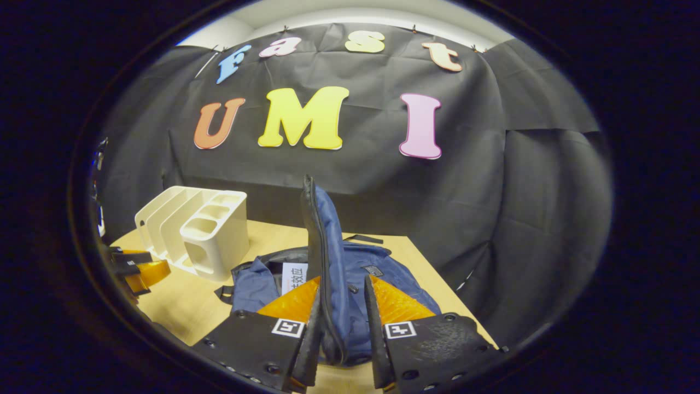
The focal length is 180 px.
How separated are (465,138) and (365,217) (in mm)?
548

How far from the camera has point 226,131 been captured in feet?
1.987

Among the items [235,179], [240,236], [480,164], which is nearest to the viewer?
[240,236]

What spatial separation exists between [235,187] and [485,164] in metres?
1.041

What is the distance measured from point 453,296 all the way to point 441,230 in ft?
1.259

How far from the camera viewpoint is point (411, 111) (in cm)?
53.0

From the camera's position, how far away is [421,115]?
0.526 m

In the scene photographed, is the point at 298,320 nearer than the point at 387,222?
Yes

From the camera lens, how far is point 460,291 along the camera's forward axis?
2.260 ft

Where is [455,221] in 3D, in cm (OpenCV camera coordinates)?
(44.6, 3.7, 64.5)

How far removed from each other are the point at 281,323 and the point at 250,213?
747mm

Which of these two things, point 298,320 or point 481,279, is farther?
point 481,279

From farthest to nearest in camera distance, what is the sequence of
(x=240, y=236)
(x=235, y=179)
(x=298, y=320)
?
1. (x=235, y=179)
2. (x=240, y=236)
3. (x=298, y=320)

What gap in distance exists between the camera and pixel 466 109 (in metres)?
0.489

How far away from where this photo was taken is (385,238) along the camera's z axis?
69.6 centimetres

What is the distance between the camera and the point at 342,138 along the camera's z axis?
600 mm

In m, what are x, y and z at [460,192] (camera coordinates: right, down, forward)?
(0.452, -0.097, 0.608)

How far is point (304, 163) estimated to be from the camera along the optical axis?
2.069 feet

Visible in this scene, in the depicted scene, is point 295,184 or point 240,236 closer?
point 240,236

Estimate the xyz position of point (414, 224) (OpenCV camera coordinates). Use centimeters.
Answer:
(27.7, 4.9, 69.5)

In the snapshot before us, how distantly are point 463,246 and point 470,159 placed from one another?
41.2 cm

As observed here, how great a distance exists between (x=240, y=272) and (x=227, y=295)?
2.72 inches

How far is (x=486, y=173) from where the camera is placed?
53.8 cm
